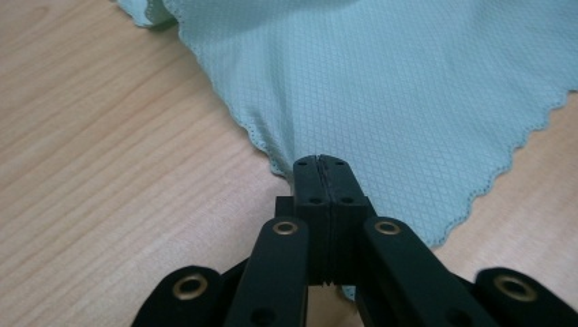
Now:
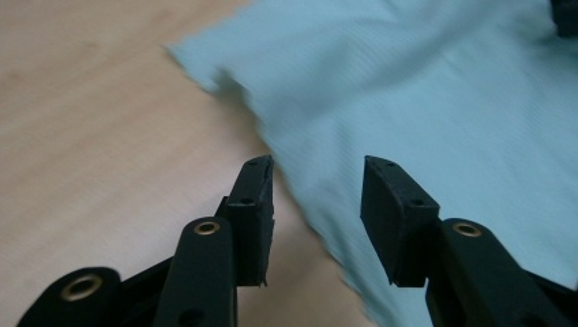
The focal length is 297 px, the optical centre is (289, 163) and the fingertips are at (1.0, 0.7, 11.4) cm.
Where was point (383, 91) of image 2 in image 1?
[323, 4]
